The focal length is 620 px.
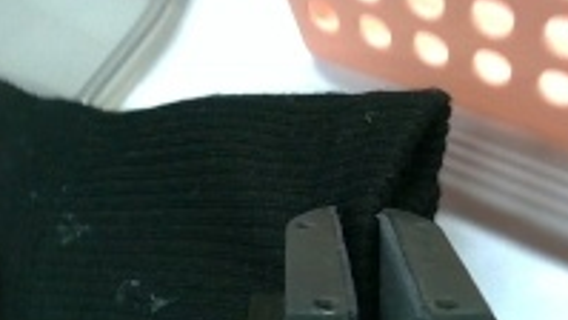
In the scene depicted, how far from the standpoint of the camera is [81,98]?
0.649 feet

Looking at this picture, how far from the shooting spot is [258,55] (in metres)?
0.192

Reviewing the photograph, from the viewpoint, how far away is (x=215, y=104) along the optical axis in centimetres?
15.2

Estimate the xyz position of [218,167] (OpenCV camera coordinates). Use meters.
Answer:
(-0.015, 0.002, 0.142)

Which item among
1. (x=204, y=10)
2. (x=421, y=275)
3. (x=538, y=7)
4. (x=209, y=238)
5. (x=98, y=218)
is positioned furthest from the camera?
(x=204, y=10)

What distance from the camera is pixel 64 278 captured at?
0.149 meters

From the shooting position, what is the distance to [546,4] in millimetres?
114

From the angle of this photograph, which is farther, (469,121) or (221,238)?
(469,121)

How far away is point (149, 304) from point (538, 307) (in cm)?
8.4

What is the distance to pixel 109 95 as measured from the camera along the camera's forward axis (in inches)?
7.73

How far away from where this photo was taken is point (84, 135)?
0.177 meters

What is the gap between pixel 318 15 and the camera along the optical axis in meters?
0.162

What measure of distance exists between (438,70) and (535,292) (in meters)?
0.057

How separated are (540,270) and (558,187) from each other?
0.022 metres

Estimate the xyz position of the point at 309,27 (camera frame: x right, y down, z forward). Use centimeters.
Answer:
(0.7, -3.5, 16.9)

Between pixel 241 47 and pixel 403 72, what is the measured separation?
0.189 feet

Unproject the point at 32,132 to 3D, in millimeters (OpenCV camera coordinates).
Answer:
(-74, -8, 185)

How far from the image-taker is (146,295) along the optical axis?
135mm

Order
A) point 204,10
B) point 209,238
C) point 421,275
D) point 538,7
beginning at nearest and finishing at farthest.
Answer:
point 421,275, point 538,7, point 209,238, point 204,10

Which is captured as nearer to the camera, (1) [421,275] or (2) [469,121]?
(1) [421,275]

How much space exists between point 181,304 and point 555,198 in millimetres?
89

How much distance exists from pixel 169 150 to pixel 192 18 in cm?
6.8

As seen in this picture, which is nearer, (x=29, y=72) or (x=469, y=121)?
(x=469, y=121)
